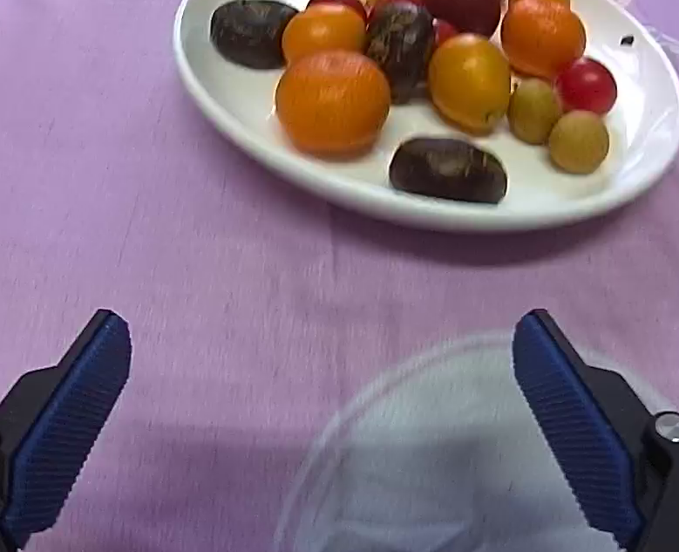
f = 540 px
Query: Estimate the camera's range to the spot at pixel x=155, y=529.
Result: The depth is 14.1 centimeters.
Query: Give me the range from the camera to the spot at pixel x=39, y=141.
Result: Somewhere near 21.6 centimeters.
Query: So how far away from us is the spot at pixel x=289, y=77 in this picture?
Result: It's about 19.2 centimeters away.
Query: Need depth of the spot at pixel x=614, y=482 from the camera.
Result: 7.3 centimeters or so.
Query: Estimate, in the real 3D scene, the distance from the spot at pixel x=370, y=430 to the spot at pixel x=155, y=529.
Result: It's about 7.3 centimeters.
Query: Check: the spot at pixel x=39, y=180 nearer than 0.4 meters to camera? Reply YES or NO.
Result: YES
